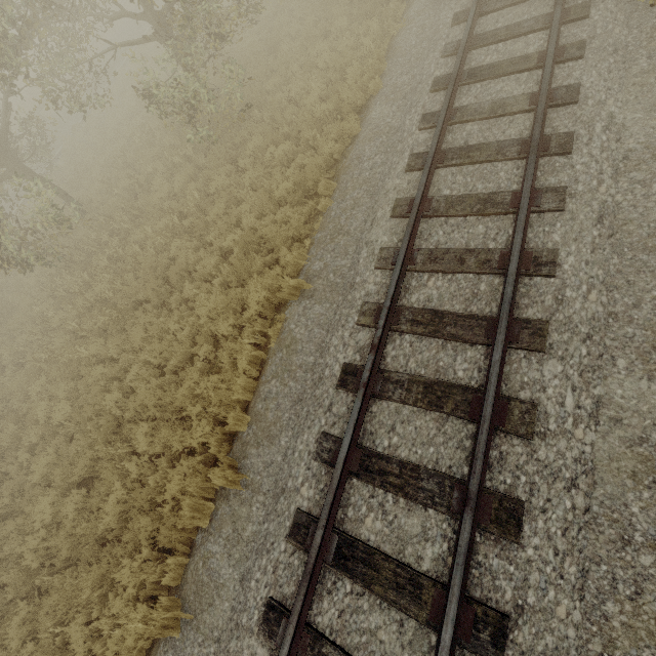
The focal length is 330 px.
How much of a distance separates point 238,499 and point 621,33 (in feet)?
31.8

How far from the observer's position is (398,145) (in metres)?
6.51

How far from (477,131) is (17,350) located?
14263 millimetres

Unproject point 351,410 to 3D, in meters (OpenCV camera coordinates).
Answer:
(0.33, 1.17, 4.64)

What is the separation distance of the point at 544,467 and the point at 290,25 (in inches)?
621

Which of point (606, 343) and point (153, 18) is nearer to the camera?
point (606, 343)

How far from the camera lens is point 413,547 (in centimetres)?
368

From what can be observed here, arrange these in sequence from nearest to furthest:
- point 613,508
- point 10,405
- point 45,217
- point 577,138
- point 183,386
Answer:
point 613,508 < point 577,138 < point 183,386 < point 45,217 < point 10,405

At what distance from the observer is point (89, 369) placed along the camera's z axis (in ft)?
26.8

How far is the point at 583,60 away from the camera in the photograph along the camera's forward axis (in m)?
5.36

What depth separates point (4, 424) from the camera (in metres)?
9.25

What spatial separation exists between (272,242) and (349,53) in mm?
6062

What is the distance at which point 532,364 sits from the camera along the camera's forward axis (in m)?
3.91

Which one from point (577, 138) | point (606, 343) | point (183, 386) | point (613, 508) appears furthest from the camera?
point (183, 386)

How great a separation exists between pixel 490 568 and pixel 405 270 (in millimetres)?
3812

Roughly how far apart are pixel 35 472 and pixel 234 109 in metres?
10.6

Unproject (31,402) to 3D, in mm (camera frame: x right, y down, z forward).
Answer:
(-8404, 2105, 9289)

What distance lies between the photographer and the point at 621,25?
5.45 metres

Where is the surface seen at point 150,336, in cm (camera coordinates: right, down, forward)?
(-446, 22, 823)

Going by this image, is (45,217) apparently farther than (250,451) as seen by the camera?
Yes

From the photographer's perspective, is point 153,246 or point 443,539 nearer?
point 443,539

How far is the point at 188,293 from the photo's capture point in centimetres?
824

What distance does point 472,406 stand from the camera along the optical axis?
3947 mm
